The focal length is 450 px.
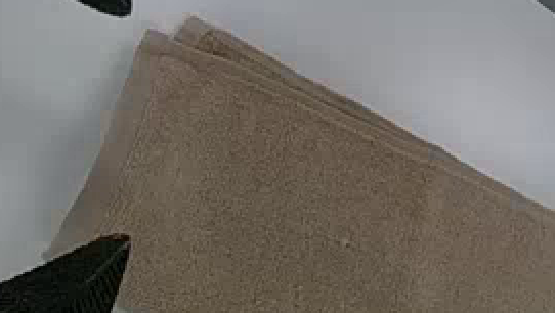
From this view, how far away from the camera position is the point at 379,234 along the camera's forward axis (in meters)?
0.30

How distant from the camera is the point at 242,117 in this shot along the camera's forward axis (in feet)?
0.94

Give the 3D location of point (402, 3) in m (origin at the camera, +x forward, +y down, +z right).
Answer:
(0.342, -0.123, 0.100)

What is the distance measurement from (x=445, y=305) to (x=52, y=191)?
255mm

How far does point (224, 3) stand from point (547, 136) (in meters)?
0.29

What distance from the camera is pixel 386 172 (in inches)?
12.12

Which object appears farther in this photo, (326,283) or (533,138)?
(533,138)

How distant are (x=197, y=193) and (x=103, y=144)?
61mm

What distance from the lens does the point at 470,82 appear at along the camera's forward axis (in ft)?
1.14

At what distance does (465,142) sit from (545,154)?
3.18 inches

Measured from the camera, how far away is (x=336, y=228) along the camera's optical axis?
292 millimetres

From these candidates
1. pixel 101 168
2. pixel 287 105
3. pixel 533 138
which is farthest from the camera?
pixel 533 138

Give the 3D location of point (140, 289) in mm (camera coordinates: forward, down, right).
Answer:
(253, 72, -74)

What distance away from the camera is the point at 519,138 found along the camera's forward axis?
35.0 centimetres

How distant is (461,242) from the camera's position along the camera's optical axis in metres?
0.31

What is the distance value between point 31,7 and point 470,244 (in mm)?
326

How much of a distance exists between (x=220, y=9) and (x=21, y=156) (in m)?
0.15

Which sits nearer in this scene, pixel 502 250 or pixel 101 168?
pixel 101 168

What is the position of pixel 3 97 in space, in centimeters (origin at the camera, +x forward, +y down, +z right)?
(25.2, -3.3, -15.1)

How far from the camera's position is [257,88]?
0.29 meters

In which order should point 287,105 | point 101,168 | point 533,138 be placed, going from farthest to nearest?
point 533,138 > point 287,105 > point 101,168

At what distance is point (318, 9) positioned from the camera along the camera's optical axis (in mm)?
319

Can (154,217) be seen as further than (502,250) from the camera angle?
No
